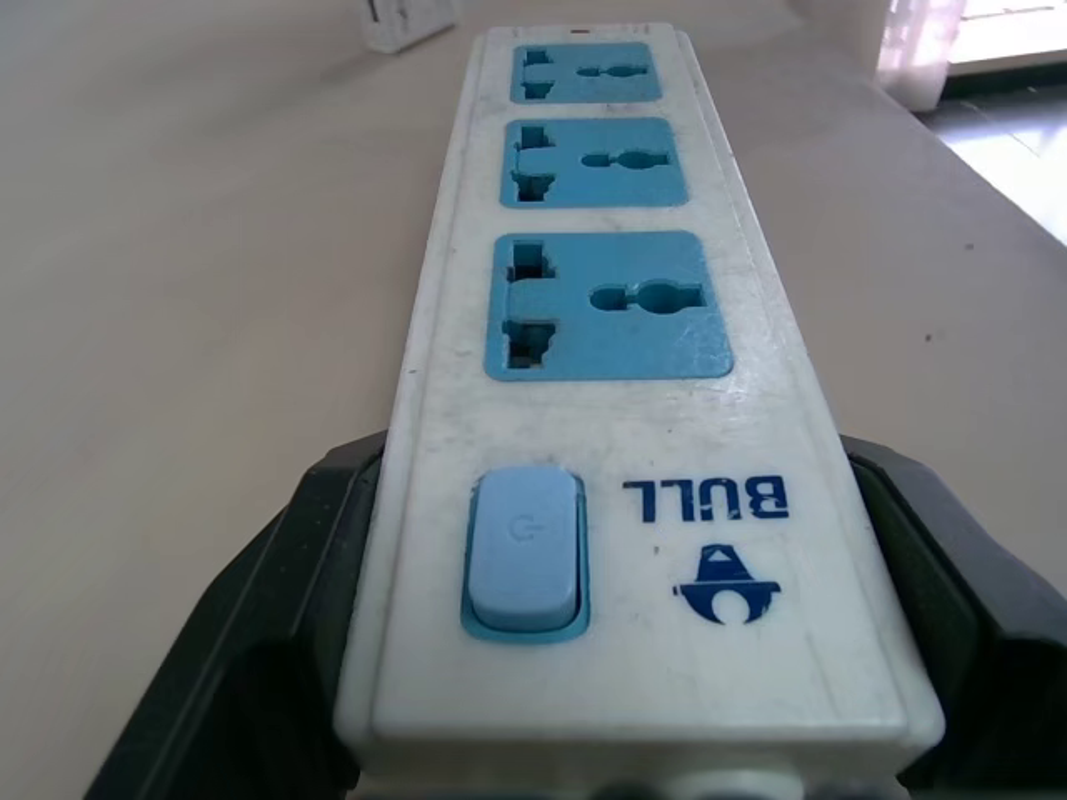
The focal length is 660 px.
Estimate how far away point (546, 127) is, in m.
0.13
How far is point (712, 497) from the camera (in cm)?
7.0
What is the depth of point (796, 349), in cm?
8.5
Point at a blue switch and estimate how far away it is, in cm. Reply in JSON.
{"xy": [525, 552], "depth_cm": 6.5}
